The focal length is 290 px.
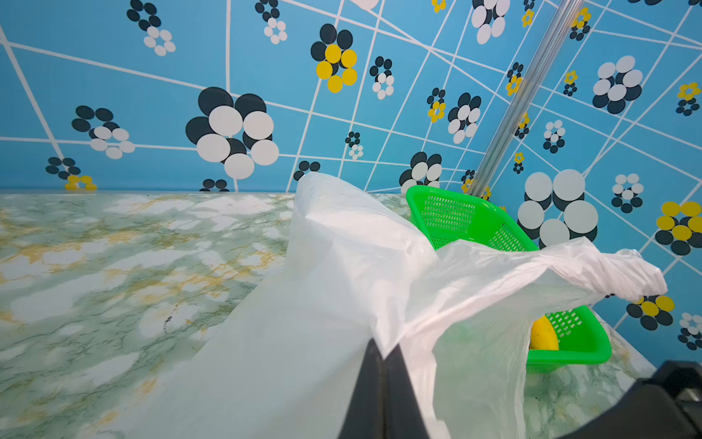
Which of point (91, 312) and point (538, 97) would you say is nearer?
point (91, 312)

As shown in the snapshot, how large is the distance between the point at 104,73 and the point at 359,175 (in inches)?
19.34

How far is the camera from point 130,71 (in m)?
0.456

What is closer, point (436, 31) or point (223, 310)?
point (223, 310)

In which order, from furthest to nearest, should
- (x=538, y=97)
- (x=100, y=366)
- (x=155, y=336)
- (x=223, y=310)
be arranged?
(x=538, y=97) → (x=223, y=310) → (x=155, y=336) → (x=100, y=366)

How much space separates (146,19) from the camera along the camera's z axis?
42.3cm

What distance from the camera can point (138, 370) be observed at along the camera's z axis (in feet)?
1.104

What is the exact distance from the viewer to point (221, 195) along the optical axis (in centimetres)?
58.1

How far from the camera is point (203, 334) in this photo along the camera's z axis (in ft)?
1.244

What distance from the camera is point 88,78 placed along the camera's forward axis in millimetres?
445

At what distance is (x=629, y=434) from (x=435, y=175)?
2.497 ft

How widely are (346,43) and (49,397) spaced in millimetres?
581

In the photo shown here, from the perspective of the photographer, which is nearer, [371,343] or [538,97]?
[371,343]

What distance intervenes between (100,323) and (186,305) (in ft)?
0.256

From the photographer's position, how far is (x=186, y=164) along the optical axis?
0.566m

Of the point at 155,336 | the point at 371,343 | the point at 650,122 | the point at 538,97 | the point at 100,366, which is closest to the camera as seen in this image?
the point at 371,343

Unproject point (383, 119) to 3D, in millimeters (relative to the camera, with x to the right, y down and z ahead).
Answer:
(80, -226, 657)

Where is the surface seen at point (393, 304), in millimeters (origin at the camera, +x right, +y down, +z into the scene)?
(16, 28, 107)

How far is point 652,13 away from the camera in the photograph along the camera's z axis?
0.506m

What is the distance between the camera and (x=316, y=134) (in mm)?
623

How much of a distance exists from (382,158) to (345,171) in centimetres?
10.3

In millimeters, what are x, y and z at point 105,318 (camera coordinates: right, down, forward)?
(-274, 101, 368)

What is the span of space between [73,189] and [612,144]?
1077 millimetres
